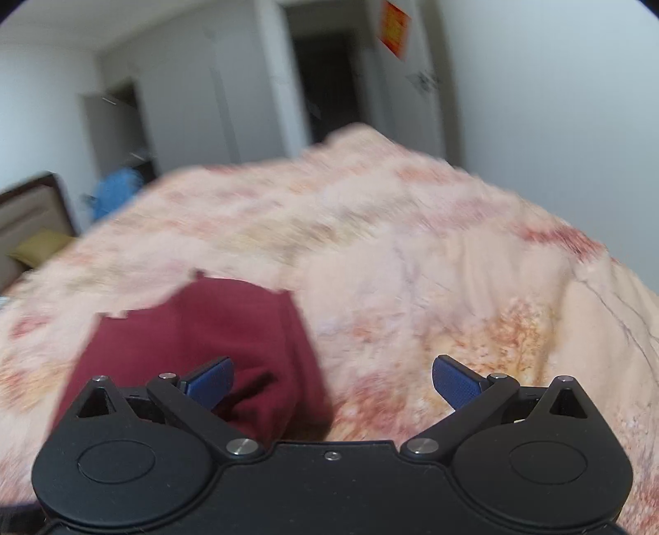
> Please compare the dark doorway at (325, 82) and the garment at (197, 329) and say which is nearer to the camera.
The garment
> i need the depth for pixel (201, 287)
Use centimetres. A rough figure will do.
29 centimetres
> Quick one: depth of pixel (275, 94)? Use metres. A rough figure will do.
2.35 metres
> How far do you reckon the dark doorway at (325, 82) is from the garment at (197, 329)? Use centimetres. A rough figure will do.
428 centimetres
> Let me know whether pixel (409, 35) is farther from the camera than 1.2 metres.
Yes
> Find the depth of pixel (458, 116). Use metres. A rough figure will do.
2.04 metres
